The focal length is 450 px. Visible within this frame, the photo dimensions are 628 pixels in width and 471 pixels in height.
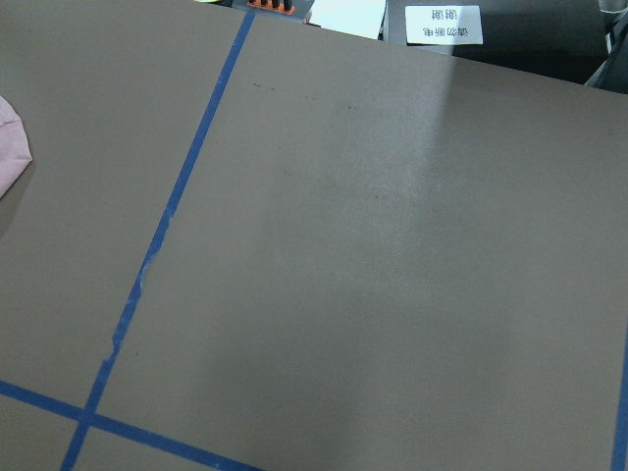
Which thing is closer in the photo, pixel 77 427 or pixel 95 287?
pixel 77 427

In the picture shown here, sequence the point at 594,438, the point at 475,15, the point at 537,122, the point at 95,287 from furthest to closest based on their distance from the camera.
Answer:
the point at 475,15, the point at 537,122, the point at 95,287, the point at 594,438

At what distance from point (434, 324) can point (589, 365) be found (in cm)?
12.4

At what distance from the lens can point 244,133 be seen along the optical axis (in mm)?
427

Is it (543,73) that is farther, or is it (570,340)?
(543,73)

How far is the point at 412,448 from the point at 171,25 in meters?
0.454

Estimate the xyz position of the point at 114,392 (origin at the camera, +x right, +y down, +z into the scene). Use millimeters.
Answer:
(-163, 129, 368)

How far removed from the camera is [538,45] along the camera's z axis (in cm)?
47.7

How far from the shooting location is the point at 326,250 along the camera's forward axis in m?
0.393

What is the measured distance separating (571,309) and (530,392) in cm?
7.7

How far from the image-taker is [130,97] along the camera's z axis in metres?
0.443

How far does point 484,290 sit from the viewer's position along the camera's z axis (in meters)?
0.378

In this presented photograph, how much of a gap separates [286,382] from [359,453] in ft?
0.255

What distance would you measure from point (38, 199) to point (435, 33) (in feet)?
1.412

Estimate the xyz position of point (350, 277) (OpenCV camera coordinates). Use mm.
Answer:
(30, 37, 386)

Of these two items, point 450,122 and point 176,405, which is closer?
point 176,405

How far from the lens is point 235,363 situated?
37.0cm

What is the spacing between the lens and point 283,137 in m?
0.424

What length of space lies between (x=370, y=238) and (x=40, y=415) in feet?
1.005

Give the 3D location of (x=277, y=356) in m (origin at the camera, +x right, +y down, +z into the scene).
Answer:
(-0.031, 0.100, 0.371)

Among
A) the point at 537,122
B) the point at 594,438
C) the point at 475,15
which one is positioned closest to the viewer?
the point at 594,438

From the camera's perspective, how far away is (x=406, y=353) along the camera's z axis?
1.204 feet

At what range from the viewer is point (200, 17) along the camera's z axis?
1.526 ft
